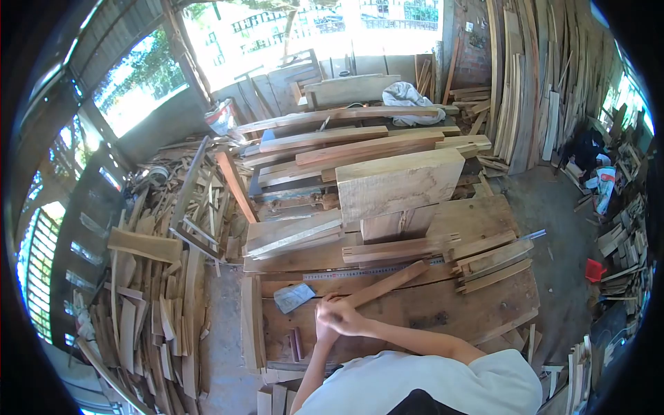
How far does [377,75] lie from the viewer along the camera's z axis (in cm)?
100.3

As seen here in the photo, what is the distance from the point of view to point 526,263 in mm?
495

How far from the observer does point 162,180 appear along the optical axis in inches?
88.90

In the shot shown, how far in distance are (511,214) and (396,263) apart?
0.517 meters

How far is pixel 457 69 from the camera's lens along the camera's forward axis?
1893mm

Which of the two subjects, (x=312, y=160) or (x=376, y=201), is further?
(x=312, y=160)

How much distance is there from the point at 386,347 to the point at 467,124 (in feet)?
8.467

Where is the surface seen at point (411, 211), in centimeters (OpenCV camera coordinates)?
(17.7, 1.5, 48.8)

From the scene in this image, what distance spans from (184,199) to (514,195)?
9.293 ft

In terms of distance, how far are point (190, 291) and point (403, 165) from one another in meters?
2.004

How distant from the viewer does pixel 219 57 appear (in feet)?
14.659

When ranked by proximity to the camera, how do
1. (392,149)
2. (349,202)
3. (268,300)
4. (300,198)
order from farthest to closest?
1. (300,198)
2. (392,149)
3. (268,300)
4. (349,202)

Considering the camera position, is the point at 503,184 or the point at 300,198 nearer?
the point at 300,198

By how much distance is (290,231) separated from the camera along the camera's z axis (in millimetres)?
579

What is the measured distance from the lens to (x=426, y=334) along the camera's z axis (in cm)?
38.2

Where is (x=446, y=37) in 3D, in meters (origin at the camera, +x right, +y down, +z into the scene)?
(1.235, -1.918, 1.596)

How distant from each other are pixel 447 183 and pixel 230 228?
1820 millimetres

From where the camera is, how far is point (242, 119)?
7.584ft

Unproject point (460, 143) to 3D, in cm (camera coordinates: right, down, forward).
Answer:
(60.5, -30.6, 88.7)

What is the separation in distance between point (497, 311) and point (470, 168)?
649 millimetres

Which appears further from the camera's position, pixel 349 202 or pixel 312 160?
pixel 312 160

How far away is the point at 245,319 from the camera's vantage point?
0.501m

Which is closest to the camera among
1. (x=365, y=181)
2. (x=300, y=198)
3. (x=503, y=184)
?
(x=365, y=181)
